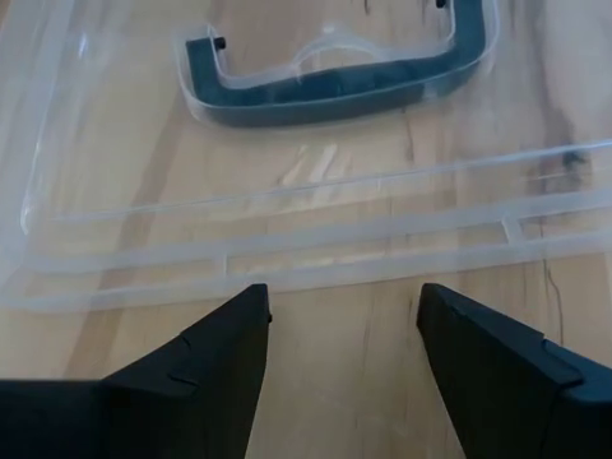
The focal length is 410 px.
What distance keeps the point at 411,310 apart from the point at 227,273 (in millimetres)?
54

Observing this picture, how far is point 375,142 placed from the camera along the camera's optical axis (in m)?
0.137

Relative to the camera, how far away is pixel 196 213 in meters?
0.134

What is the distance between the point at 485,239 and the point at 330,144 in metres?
0.057

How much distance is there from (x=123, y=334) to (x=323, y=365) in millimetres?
60

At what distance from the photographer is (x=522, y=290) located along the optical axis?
0.111 meters

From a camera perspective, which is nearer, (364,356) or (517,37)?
(364,356)

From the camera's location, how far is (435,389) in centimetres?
10.3

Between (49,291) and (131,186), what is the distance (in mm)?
43

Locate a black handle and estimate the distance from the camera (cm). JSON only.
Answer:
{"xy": [330, 88], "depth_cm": 14.2}

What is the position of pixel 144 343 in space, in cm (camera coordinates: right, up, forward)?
(-4.7, -3.3, 11.8)

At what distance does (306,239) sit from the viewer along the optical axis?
125mm

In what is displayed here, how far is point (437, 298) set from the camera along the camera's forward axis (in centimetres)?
9.3

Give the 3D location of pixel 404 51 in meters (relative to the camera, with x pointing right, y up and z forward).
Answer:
(0.036, 0.065, 0.152)

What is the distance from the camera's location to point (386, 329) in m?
0.111

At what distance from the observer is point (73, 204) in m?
0.142

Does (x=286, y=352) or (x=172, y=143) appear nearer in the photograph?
(x=286, y=352)

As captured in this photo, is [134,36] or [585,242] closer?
[585,242]
